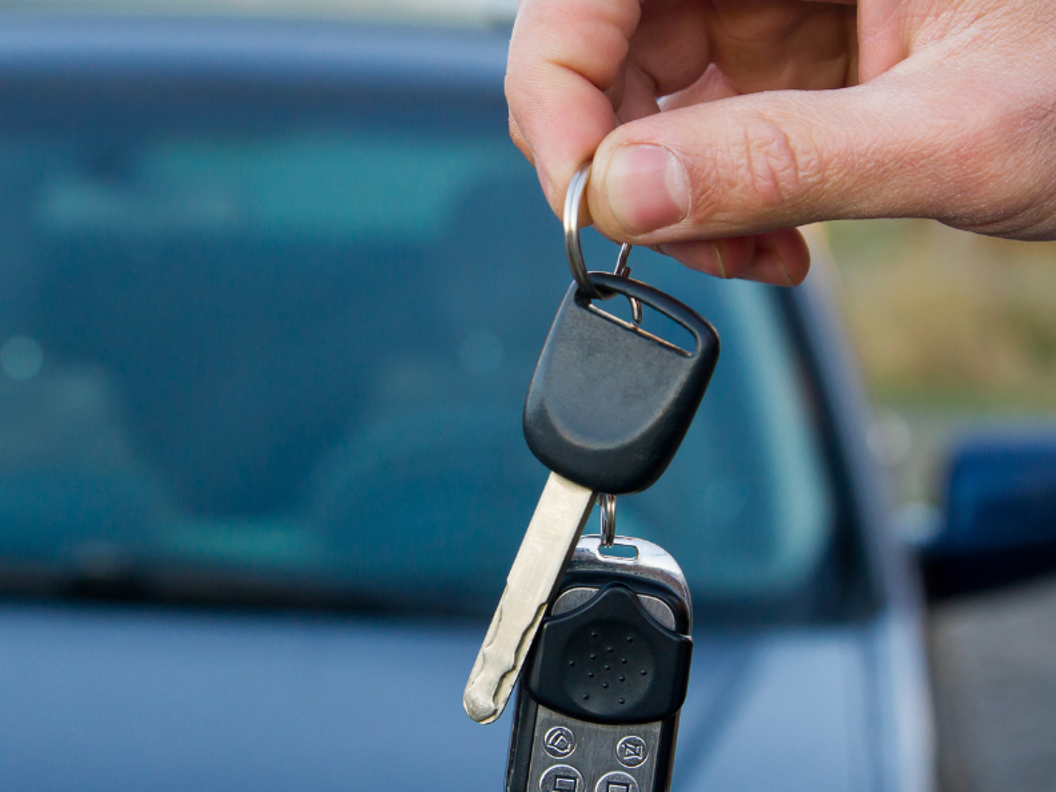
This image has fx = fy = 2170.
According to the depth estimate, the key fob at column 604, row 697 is fifteen inches from the camera.
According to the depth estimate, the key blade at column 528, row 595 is fifteen inches from the camera.
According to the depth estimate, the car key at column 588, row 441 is fifteen inches from the camera.
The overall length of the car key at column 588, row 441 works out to three inches.
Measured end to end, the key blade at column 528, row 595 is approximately two inches.
